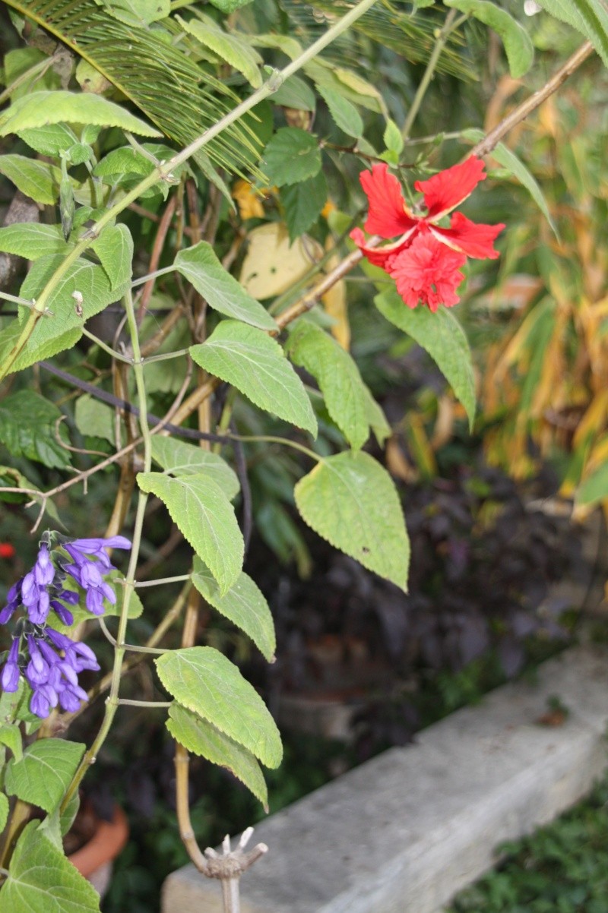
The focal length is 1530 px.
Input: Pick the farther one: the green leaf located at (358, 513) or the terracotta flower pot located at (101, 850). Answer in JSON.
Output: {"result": "terracotta flower pot"}
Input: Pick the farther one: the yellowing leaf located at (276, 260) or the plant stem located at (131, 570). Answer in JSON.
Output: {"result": "yellowing leaf"}
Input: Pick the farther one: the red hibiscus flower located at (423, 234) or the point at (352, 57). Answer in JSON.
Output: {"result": "point at (352, 57)"}
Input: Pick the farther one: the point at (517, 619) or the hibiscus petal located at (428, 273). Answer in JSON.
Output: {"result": "point at (517, 619)"}
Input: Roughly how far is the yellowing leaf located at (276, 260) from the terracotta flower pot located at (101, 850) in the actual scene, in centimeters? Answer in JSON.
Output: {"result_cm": 71.2}
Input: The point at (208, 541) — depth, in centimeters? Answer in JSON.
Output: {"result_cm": 84.7}
